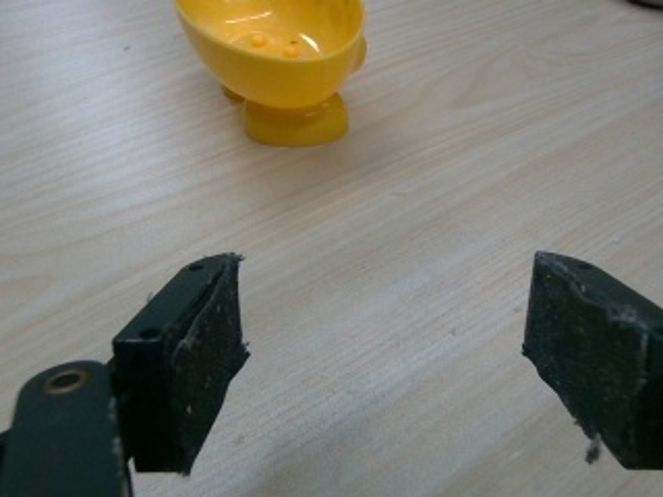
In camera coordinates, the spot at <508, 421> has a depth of thirteen centimetres.
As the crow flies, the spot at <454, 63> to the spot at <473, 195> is eleven centimetres.
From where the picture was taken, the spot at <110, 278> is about seventeen centimetres away.
